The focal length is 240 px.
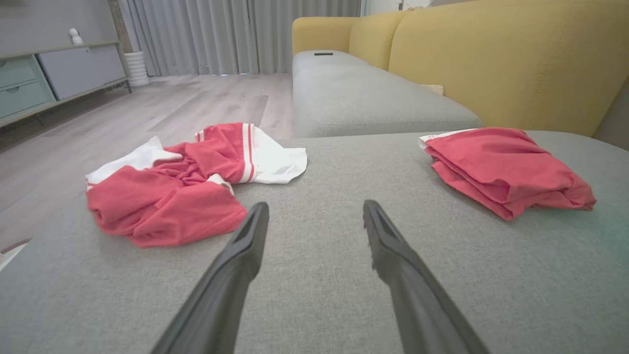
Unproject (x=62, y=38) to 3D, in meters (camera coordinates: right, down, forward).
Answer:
(-2.359, -1.396, 2.077)

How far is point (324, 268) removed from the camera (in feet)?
0.72

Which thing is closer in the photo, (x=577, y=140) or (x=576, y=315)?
(x=576, y=315)

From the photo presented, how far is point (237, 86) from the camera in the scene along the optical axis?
2773mm

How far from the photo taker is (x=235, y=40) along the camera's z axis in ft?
10.98

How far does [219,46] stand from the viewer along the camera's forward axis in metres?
3.36

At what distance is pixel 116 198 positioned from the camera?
0.733 ft

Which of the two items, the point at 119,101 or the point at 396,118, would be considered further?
the point at 119,101

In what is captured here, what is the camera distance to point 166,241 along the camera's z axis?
0.23 metres

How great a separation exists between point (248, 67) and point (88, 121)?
2306 mm

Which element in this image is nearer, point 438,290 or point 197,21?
point 438,290

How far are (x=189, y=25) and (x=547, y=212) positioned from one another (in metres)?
4.19

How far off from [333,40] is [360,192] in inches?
112.33

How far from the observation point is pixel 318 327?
18.3 centimetres

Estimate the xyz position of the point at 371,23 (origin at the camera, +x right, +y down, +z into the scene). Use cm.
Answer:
(45.6, -131.5, 189.3)

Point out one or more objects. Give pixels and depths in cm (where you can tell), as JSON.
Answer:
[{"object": "low cabinet", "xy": [54, 78], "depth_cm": 162.3}, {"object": "crumpled garment", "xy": [191, 182]}]

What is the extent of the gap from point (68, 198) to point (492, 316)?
139.5cm

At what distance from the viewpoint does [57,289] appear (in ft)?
0.68
